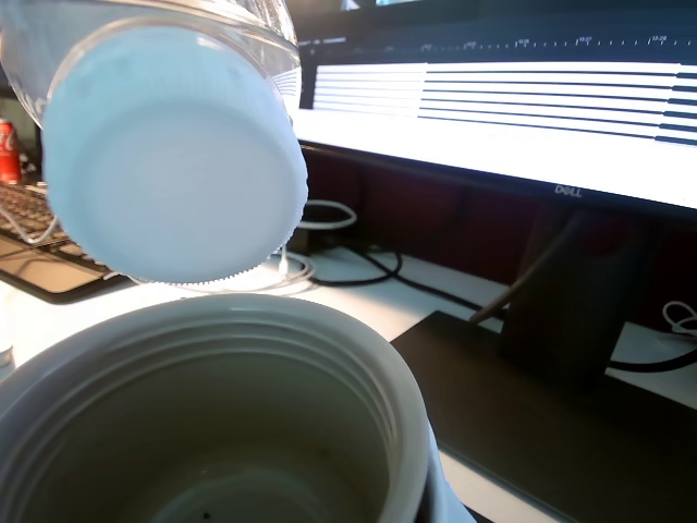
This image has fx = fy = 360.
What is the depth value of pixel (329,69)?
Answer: 30.7 cm
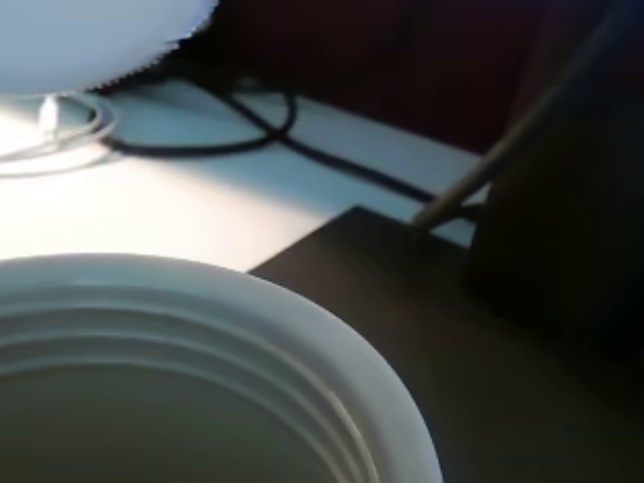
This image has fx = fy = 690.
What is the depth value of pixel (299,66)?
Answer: 55.7 cm
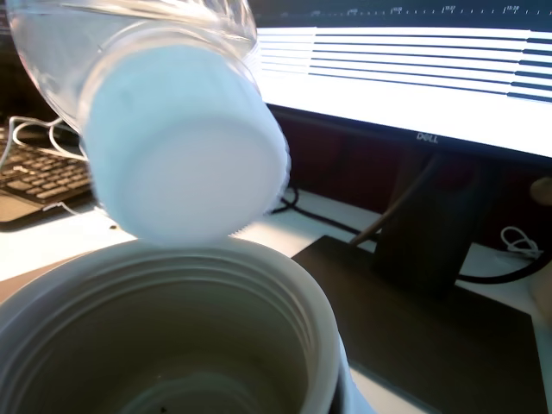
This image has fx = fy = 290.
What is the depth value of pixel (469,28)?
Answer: 16.5 cm
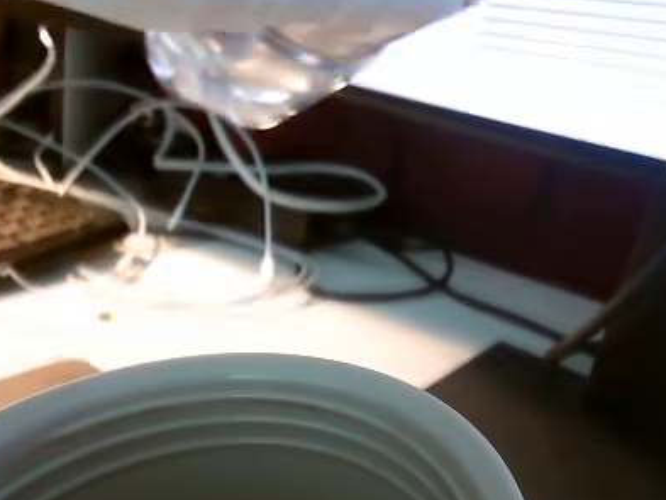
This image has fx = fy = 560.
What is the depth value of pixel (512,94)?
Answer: 24.8 cm
